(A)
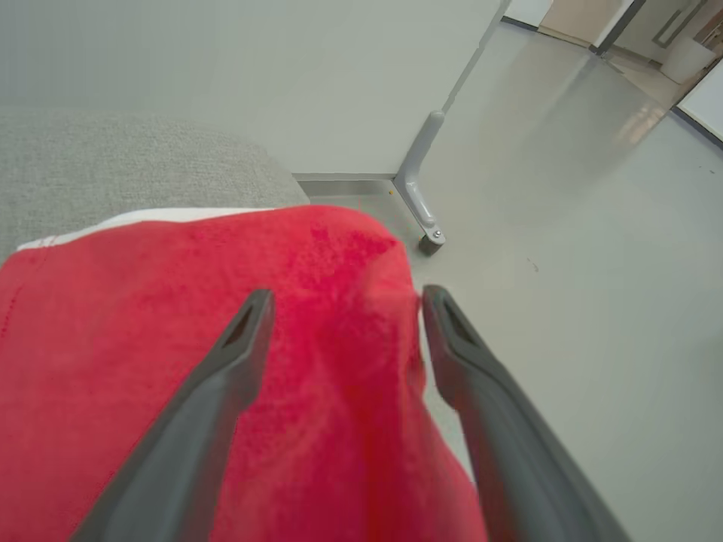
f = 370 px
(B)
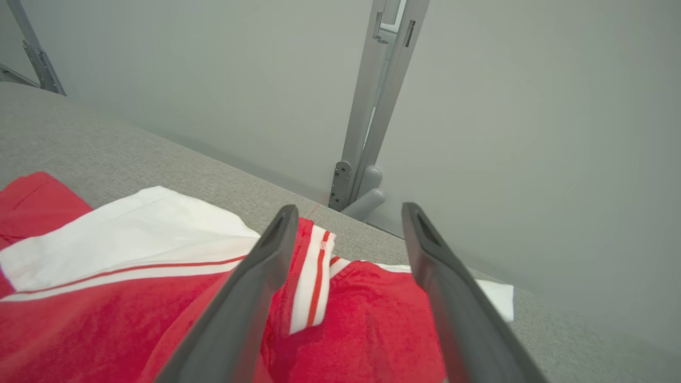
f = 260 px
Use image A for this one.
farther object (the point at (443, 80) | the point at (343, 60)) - the point at (443, 80)
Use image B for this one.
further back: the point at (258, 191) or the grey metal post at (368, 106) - the grey metal post at (368, 106)
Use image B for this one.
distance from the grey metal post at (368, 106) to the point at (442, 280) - 426 mm
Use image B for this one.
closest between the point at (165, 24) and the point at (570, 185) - the point at (570, 185)
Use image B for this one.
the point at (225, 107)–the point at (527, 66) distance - 540 mm
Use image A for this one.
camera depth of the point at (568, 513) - 55 mm
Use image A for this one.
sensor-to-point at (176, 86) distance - 504 mm
